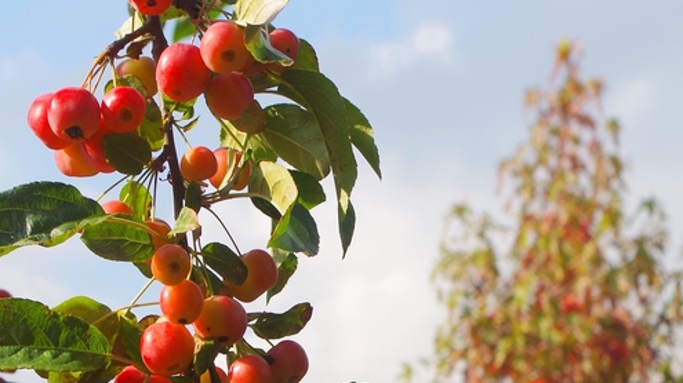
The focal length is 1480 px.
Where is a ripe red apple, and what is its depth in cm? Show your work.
Position in the image: (182, 72)
Opposite edges: (177, 43), (188, 101)
Size in pixels = √((188 - 177)² + (101 - 43)²) = 59 px
Real size ≈ 2.6 cm
Depth = focal length × real size / size in pixels = 1480 × 2.6 / 59 = 65.2 cm
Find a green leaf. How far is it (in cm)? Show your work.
Position in the image: (327, 123)
Opposite edges: (302, 70), (348, 204)
Size in pixels = √((348 - 302)² + (204 - 70)²) = 142 px
Real size ≈ 6.5 cm
Depth = focal length × real size / size in pixels = 1480 × 6.5 / 142 = 67.7 cm
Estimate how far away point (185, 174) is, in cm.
67.3
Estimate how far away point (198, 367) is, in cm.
63.7
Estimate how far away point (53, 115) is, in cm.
65.3
